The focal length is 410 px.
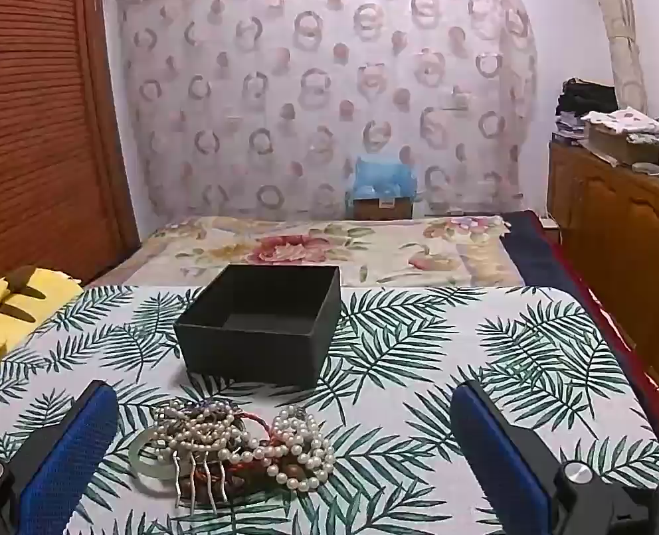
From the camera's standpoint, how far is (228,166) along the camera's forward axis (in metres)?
2.244

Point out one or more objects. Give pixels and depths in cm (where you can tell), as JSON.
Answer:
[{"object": "comb", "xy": [200, 477], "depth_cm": 23.5}, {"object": "floral bedspread", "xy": [320, 249], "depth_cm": 137.7}, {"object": "open black box", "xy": [259, 322]}, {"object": "wooden cabinet", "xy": [651, 236]}, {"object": "leaf-print cloth", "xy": [419, 355], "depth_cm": 37.5}]

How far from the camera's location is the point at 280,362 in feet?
1.107

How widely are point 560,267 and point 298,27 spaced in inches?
68.17

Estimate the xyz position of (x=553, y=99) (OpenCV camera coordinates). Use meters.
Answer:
(1.280, -0.930, 1.918)

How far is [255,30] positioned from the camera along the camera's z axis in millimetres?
1927

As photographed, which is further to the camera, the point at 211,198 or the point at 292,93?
the point at 211,198

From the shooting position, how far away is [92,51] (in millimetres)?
1166

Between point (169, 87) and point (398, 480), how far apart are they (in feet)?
7.782

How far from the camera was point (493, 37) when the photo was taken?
181.3 centimetres

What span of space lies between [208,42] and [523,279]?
6.456 feet

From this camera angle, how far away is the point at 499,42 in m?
1.819

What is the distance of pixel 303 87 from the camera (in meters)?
2.048

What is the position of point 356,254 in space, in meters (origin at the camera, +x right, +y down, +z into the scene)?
(0.087, -0.042, 1.325)

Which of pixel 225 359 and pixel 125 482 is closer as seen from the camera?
pixel 125 482

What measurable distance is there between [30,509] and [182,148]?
242.2cm

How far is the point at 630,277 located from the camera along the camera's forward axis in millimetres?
1302

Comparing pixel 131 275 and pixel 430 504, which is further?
pixel 131 275
